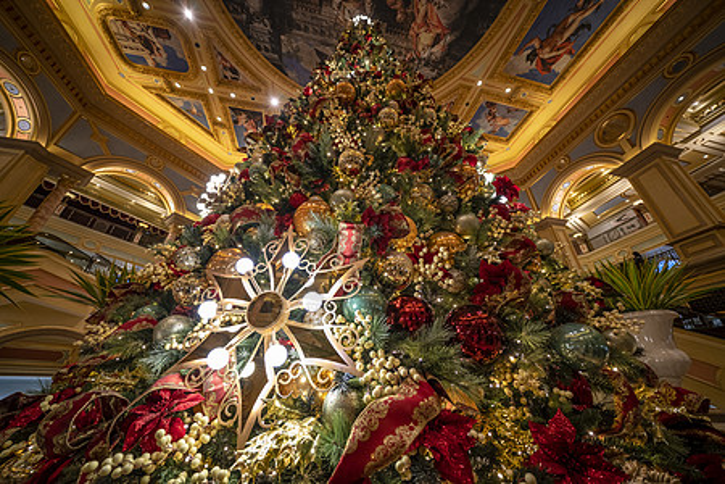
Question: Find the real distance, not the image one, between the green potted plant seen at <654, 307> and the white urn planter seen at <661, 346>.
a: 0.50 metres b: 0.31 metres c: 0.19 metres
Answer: b

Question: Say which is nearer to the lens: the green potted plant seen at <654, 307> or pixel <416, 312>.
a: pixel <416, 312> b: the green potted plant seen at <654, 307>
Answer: a

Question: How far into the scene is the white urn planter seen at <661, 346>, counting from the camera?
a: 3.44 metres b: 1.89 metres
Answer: b

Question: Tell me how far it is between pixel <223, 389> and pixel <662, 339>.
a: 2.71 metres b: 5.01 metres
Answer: a

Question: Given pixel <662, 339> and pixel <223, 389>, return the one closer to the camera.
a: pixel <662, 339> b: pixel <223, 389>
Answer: b

